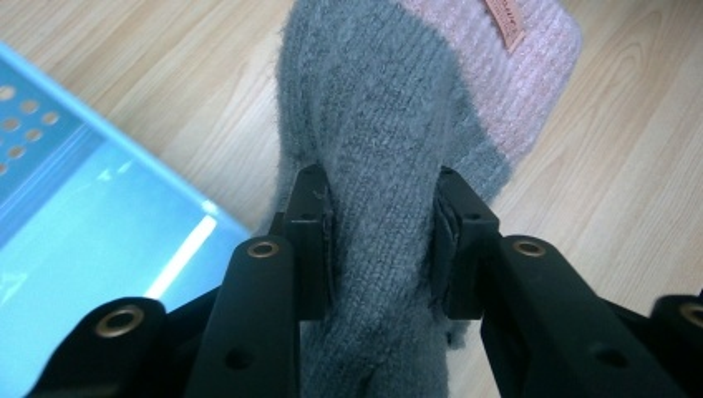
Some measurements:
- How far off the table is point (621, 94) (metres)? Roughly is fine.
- 0.00 meters
